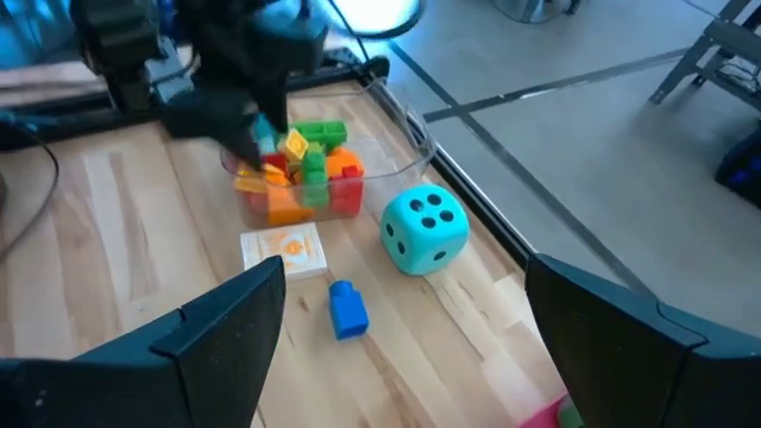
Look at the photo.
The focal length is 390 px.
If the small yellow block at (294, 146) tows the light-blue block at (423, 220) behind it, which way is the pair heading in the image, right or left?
left
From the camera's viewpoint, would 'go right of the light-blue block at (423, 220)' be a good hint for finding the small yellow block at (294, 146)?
no
